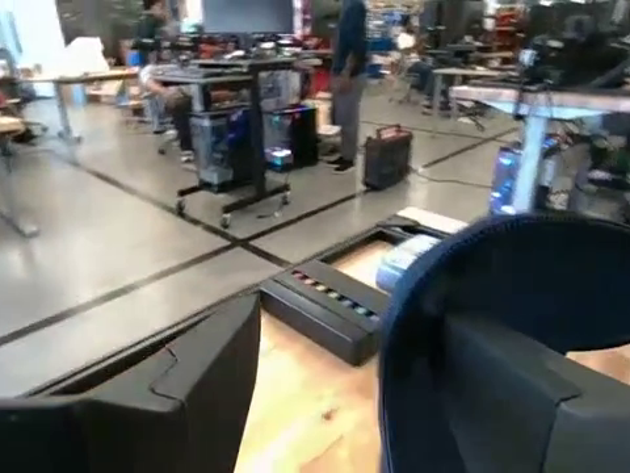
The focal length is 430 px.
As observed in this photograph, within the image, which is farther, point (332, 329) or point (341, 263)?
point (341, 263)

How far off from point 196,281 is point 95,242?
0.901m

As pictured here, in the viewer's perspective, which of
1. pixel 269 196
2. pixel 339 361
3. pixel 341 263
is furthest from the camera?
pixel 269 196

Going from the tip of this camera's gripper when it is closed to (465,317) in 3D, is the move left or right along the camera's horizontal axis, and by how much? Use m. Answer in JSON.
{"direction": "right", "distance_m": 0.025}

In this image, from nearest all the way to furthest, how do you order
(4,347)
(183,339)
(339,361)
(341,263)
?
(183,339) < (339,361) < (341,263) < (4,347)

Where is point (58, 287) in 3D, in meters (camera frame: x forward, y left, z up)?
(2.195, 1.356, -0.266)

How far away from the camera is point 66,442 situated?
3.3cm

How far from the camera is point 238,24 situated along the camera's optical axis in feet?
8.855

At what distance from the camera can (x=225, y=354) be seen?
0.076 metres

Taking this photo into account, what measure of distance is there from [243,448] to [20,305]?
217.1cm

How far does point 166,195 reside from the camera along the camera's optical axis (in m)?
3.356

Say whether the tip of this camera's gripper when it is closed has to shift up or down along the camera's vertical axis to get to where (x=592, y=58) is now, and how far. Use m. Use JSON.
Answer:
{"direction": "up", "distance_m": 0.735}

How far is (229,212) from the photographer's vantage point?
9.573ft

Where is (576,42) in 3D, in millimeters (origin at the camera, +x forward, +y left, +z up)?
(1717, -1048, 776)

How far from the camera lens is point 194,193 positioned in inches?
131.37

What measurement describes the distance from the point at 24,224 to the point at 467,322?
3.462 metres

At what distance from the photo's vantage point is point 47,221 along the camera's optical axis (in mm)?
2943

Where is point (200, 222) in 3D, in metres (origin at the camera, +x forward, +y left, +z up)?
(2.881, 0.784, 0.095)

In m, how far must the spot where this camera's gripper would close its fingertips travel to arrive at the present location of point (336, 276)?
0.479

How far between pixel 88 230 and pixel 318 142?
197.4 cm

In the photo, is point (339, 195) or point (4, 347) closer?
point (4, 347)

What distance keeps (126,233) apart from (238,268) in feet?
3.083

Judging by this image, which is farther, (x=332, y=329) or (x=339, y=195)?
(x=339, y=195)

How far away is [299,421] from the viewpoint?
40.9cm

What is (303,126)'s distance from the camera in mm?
3605

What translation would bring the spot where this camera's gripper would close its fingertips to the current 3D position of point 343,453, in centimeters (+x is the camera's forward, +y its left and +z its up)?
(26.6, -1.7, -17.3)

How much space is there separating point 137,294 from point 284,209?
122.9 centimetres
